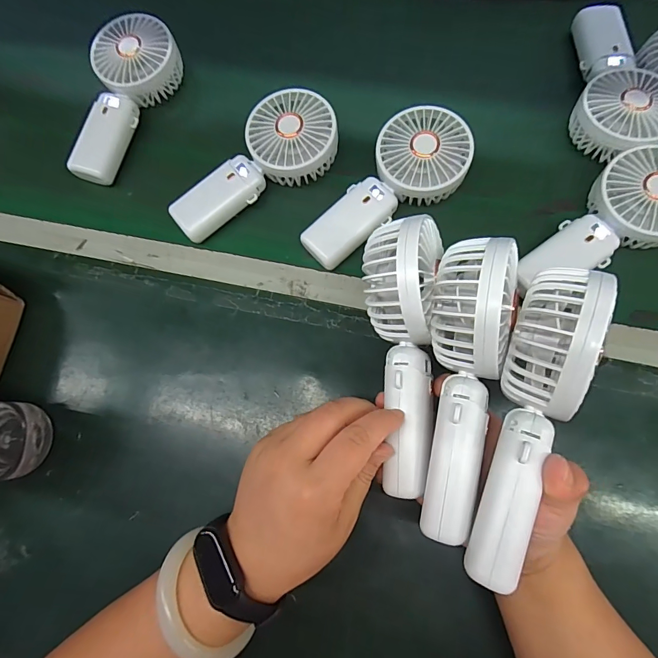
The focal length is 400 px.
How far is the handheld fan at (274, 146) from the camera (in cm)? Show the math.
Edge pixels: (171, 217), (332, 109)
Physical span ≈ 19.3 cm
Span in the image = √((332 - 171)² + (217 - 109)²) = 194 px
Distance from the camera = focal length × physical span / span in the image = 400 × 19.3 / 194 = 39.8 cm
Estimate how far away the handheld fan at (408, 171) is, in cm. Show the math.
Edge pixels: (460, 116), (316, 261)
Physical span ≈ 19.1 cm
Span in the image = √((460 - 316)² + (261 - 116)²) = 204 px
Distance from the camera = focal length × physical span / span in the image = 400 × 19.1 / 204 = 37.5 cm
